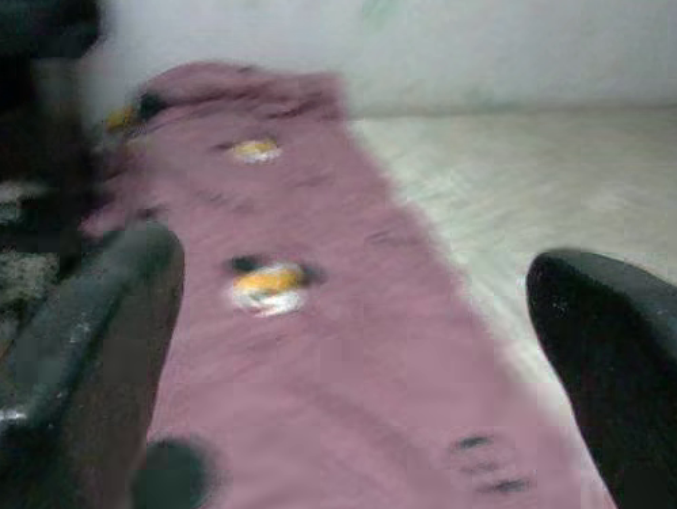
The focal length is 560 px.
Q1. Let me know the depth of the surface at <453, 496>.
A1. 0.48 m.

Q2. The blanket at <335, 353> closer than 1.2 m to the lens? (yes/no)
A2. Yes.

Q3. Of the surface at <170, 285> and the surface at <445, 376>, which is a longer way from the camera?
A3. The surface at <445, 376>.

